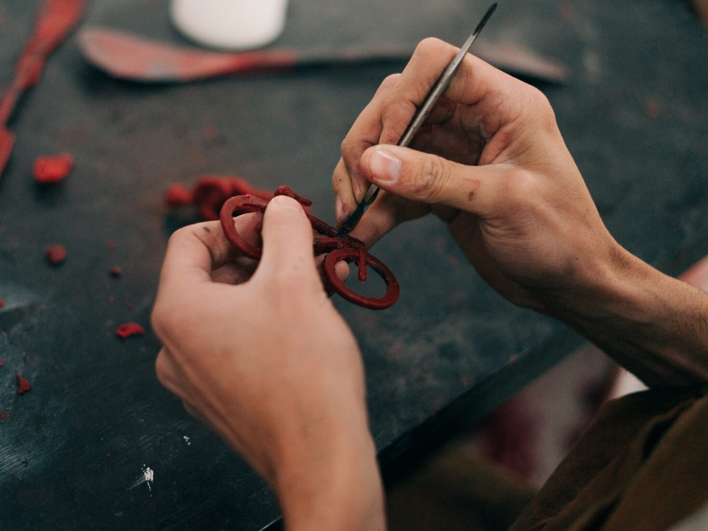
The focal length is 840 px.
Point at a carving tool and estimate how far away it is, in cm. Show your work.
Position in the image: (417, 121)
Edge pixels: (341, 236), (493, 4)
Size in pixels = sqrt((493 - 341)^2 + (236 - 4)^2) = 277 px
True size: about 13.2 cm
Depth = focal length * true size / size in pixels = 840 * 13.2 / 277 = 40.0 cm
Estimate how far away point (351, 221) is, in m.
0.43
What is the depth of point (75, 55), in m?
0.58
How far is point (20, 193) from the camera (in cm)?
48.5
